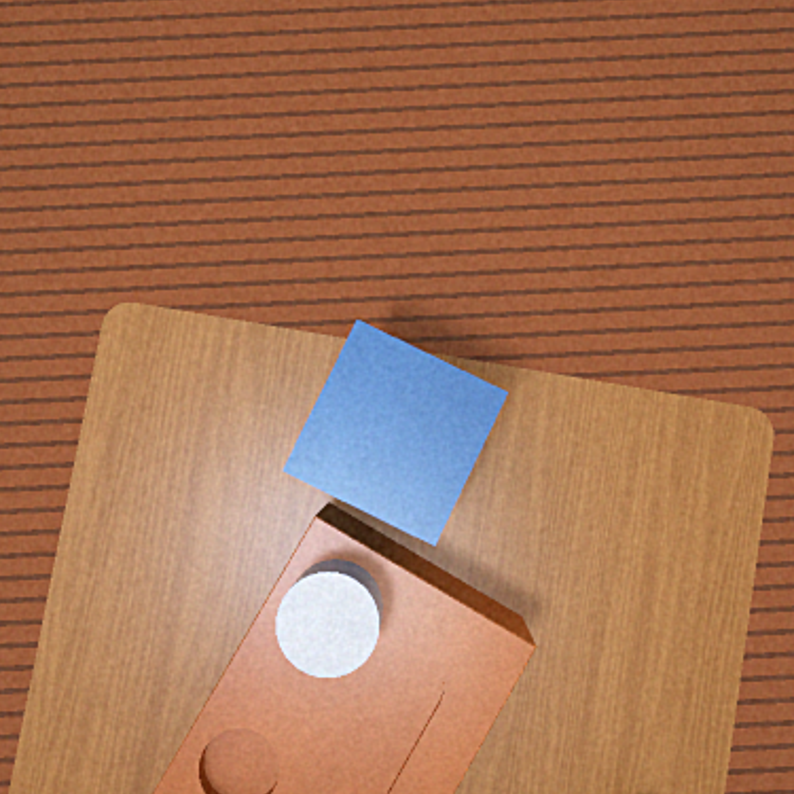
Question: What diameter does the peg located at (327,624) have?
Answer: Approximately 3.5 centimeters.

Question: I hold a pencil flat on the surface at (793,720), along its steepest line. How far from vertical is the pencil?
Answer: Approximately 90°.

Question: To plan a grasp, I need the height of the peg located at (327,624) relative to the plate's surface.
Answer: Approximately 2.4 centimeters.

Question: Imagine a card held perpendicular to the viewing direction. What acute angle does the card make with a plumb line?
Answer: Approximately 88°.

